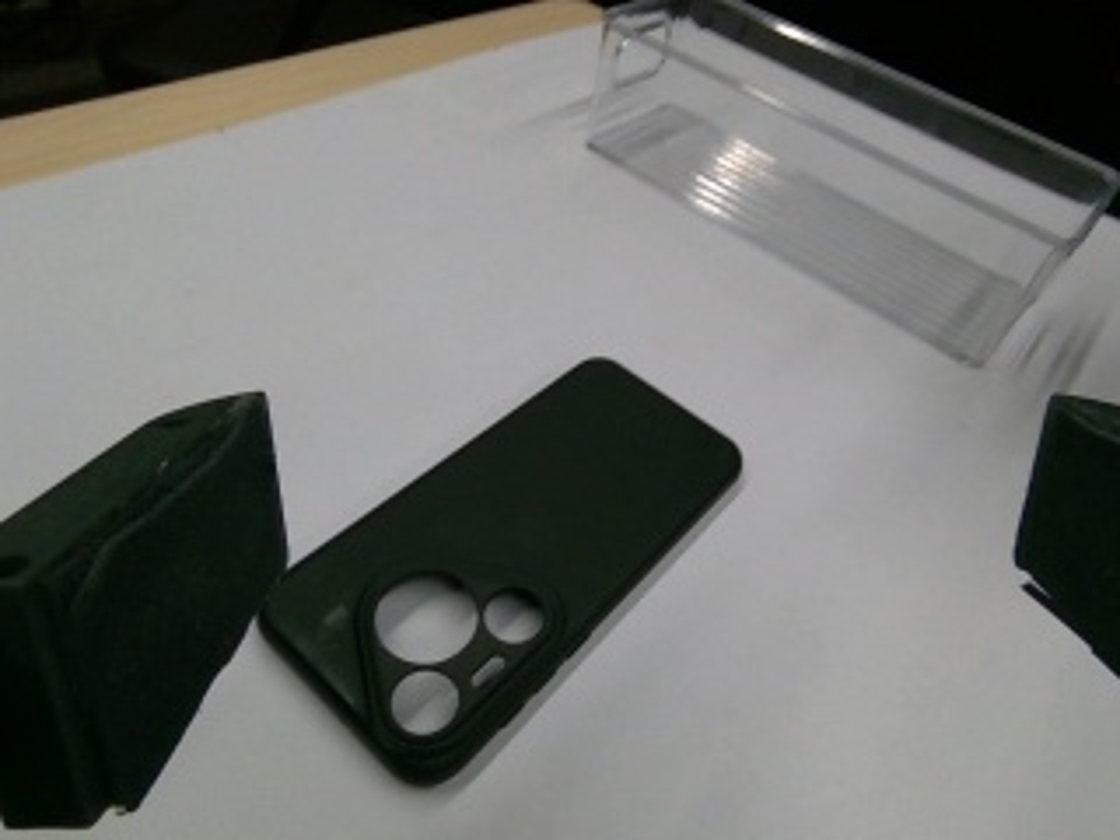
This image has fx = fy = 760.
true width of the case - 3 in
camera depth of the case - 9 in
